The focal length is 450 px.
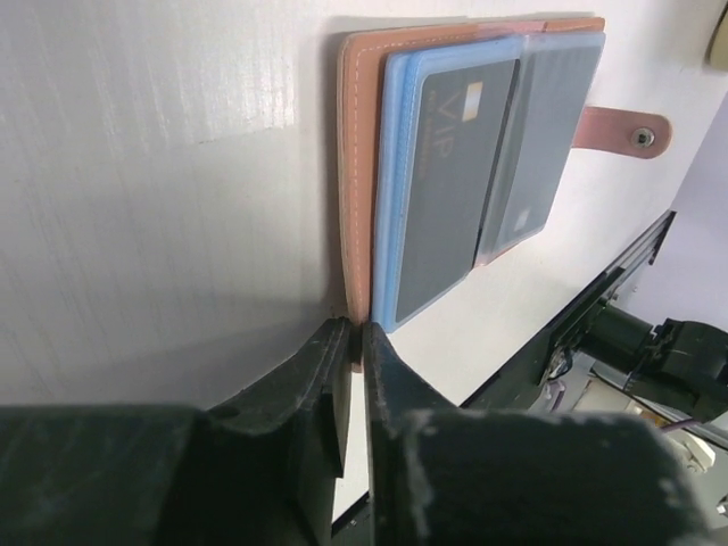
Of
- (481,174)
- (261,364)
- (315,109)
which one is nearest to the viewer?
(315,109)

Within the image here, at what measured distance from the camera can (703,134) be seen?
0.55 m

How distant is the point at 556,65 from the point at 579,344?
0.40 metres

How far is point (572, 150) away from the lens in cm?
24.6

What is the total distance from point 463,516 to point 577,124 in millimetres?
212

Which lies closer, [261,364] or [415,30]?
[415,30]

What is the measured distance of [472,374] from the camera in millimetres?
299

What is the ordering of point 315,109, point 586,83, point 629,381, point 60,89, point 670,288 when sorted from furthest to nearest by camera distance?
point 670,288 > point 629,381 > point 586,83 > point 315,109 > point 60,89

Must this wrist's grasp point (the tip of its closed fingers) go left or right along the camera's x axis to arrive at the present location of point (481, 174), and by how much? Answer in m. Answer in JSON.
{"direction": "right", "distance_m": 0.045}

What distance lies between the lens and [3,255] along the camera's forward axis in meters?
0.07

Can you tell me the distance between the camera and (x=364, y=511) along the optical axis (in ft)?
0.87

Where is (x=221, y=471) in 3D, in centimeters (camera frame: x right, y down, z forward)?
(-1.4, 1.8, 4.2)

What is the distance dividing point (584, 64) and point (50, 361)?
20.4 cm

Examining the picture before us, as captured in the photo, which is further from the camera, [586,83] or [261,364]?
[586,83]

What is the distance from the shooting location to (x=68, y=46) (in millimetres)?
67

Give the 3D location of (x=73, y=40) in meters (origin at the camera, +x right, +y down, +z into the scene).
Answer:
(-0.045, -0.036, 0.067)

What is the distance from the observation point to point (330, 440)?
106 millimetres

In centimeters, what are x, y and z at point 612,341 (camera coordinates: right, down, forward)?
(25.7, 6.8, 46.6)

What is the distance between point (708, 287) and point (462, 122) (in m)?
0.74

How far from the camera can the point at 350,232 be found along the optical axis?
12.4 cm

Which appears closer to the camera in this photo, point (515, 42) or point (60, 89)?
point (60, 89)

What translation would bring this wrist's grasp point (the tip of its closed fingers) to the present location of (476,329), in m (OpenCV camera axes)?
(0.067, 0.014, 0.110)

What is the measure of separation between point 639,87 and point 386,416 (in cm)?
30.7

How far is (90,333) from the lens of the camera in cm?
8.9

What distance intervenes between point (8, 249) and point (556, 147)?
0.649 ft

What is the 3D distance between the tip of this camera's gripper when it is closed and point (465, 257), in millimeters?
59

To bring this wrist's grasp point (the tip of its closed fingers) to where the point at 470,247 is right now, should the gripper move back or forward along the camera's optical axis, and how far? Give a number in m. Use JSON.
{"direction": "forward", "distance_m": 0.030}
